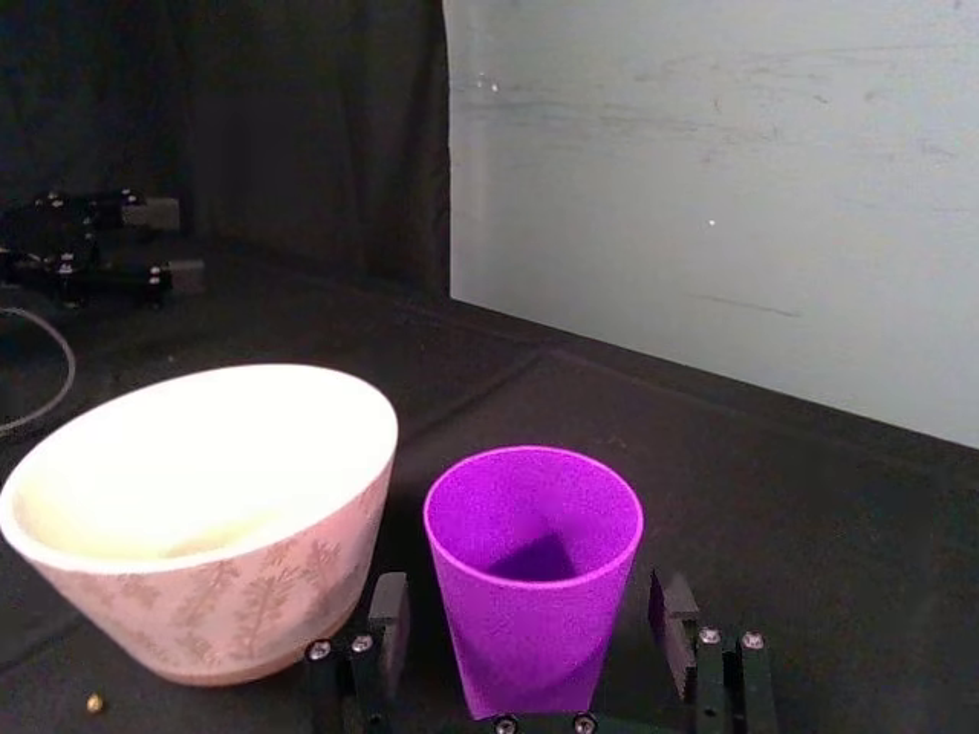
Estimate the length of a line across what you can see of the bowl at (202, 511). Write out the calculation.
True size ≈ 12.7 cm
Opposite edges: (98, 626), (349, 375)
Size in the image = √((349 - 98)² + (626 - 375)²) = 355 px
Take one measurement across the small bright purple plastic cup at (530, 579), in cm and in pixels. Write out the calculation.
True size ≈ 5.2 cm
Opposite edges: (439, 586), (629, 573)
Size in the image = √((629 - 439)² + (586 - 573)²) = 190 px
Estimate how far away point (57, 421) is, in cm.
38.8
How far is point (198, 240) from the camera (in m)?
0.778
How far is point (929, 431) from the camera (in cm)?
62.4
